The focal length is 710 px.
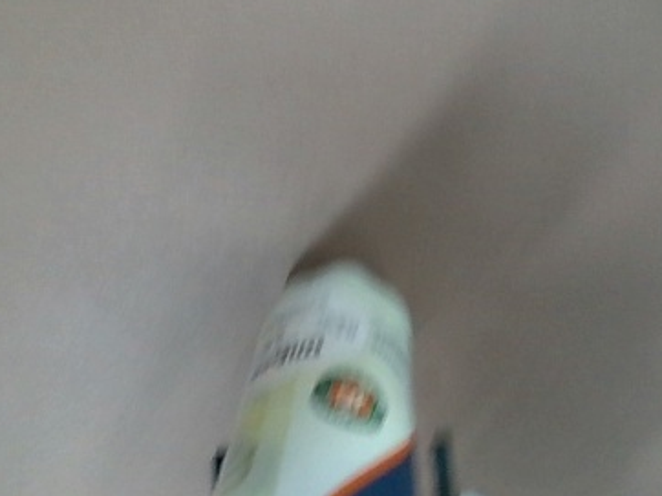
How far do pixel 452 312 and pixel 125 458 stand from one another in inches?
8.45

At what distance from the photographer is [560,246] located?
35.4 cm

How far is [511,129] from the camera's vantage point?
1.087ft

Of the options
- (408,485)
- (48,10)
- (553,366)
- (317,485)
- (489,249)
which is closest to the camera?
(317,485)

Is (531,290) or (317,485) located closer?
(317,485)

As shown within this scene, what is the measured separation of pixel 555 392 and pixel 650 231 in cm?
10.3

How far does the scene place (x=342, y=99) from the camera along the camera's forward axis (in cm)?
33.1

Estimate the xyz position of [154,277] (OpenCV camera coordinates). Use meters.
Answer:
(-0.093, 0.016, 0.373)

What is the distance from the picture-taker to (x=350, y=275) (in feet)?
1.141

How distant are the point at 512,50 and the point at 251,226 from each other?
0.150 metres

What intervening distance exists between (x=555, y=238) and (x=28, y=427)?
1.042 feet

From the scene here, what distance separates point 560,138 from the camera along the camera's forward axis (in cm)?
33.2

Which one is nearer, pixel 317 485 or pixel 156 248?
pixel 317 485

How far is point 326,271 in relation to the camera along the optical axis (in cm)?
35.4

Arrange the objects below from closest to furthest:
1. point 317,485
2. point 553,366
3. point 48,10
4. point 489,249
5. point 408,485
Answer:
point 317,485 < point 408,485 < point 48,10 < point 489,249 < point 553,366

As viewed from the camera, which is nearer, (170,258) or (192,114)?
(192,114)

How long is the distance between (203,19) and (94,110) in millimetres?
70

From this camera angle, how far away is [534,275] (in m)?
0.361

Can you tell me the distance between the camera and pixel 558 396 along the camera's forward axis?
39.1 cm

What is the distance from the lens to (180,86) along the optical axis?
0.332 m

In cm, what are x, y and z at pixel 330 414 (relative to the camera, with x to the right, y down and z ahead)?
(0.0, 5.9, 24.9)

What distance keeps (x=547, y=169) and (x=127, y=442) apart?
282mm

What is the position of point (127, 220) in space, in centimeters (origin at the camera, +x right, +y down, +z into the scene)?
(-10.4, -1.4, 36.1)
